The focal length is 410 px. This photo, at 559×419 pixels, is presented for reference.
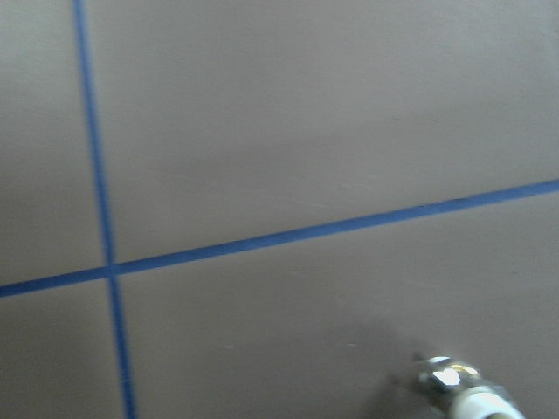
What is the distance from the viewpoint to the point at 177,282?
0.35m

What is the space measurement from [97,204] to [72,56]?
13.8 cm

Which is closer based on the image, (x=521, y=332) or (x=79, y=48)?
(x=521, y=332)

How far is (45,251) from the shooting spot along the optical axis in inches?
13.93

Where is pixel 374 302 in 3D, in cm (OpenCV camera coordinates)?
(7.8, 7.5, 33.7)

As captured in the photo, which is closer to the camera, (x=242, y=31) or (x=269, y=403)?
(x=269, y=403)

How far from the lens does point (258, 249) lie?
1.132 feet

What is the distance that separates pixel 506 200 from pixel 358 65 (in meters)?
0.17

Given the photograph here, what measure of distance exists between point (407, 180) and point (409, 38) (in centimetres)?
12.3

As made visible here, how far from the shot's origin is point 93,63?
36.4cm

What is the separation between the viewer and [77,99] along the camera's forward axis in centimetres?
36.2

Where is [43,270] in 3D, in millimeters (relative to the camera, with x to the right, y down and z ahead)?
(-206, 51, 353)

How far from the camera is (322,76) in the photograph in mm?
352

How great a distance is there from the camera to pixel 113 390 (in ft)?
1.12

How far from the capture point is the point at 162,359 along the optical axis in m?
0.34

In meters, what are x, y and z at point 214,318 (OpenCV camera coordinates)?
(-0.055, 0.090, 0.343)

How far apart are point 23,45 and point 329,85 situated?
0.28m

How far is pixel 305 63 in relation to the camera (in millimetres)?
354

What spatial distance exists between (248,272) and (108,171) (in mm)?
151

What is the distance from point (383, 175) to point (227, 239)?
14.3cm

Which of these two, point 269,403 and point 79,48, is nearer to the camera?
point 269,403
